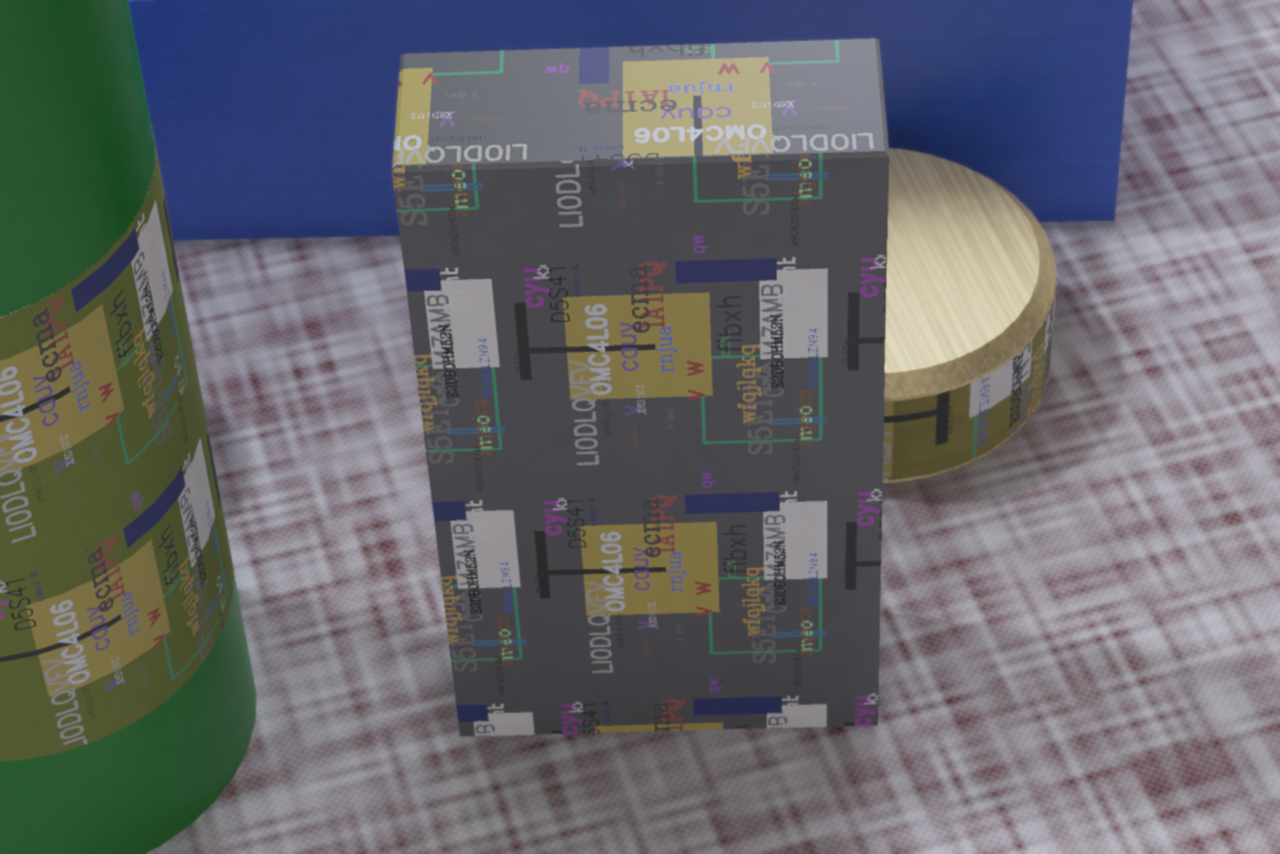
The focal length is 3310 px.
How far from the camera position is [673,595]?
0.676m

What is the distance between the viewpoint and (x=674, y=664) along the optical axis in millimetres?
691

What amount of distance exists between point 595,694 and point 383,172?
0.560 ft

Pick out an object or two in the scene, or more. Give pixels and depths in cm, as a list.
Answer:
- box (652, 378): 63.2 cm

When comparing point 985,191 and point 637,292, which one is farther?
point 985,191

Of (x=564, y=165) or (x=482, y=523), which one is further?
(x=482, y=523)

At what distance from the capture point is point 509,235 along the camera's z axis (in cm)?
60.6

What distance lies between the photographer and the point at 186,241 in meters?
0.824

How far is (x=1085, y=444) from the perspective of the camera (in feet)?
2.503

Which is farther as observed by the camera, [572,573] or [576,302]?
[572,573]

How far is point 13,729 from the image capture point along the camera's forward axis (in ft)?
2.132

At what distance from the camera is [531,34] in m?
0.778

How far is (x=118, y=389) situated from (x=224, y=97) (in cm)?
19.7

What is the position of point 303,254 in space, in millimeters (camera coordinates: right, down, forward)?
(-83, -43, 819)

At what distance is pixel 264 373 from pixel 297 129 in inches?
2.37

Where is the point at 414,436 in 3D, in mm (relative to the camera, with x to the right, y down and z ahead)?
(-53, 2, 773)

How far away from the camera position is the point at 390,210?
2.681ft

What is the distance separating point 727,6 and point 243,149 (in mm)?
125
